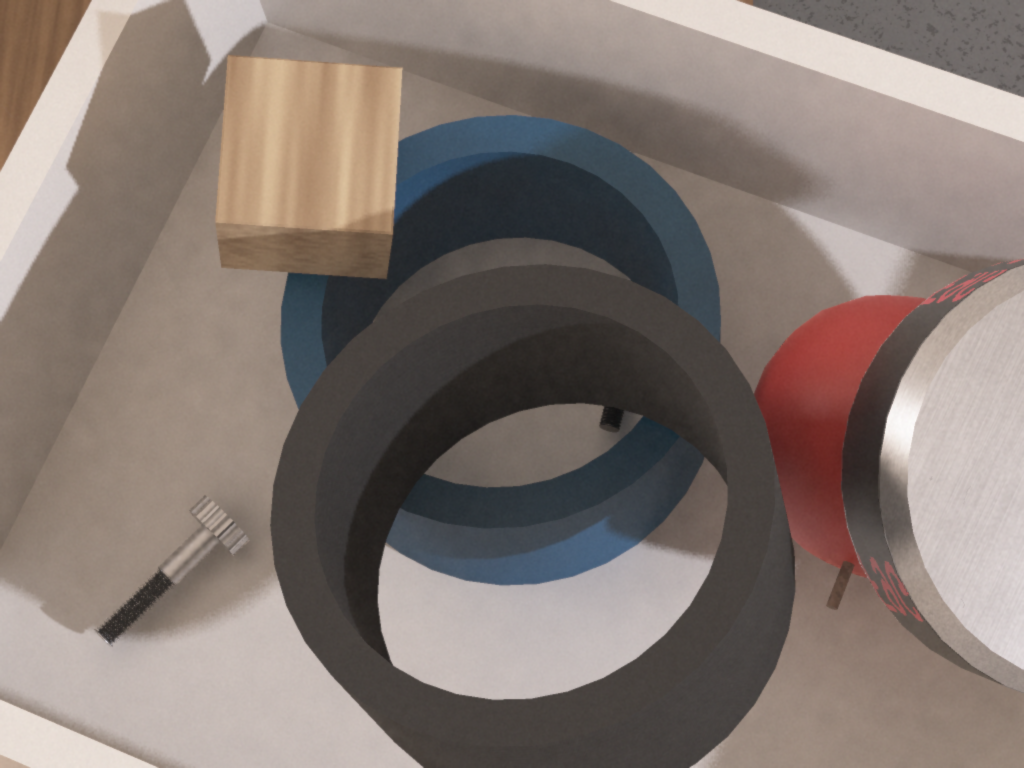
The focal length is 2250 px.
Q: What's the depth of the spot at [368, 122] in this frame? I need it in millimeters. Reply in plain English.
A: Relative to the camera, the spot at [368, 122] sits at a depth of 453mm.
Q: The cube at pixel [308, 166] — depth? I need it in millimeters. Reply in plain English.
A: Along the camera's viewing axis, the cube at pixel [308, 166] is 450mm out.
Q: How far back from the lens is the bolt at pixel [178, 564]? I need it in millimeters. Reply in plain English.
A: The depth at the bolt at pixel [178, 564] is 502mm.
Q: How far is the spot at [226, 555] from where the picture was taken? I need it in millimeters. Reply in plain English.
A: The spot at [226, 555] sits 513mm from the camera.
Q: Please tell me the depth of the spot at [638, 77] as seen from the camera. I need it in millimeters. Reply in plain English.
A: The camera sees the spot at [638, 77] at a depth of 500mm.
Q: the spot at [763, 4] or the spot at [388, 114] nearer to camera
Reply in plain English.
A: Comparing how far the spot at [763, 4] and the spot at [388, 114] are from the camera, the nearer is the spot at [388, 114].
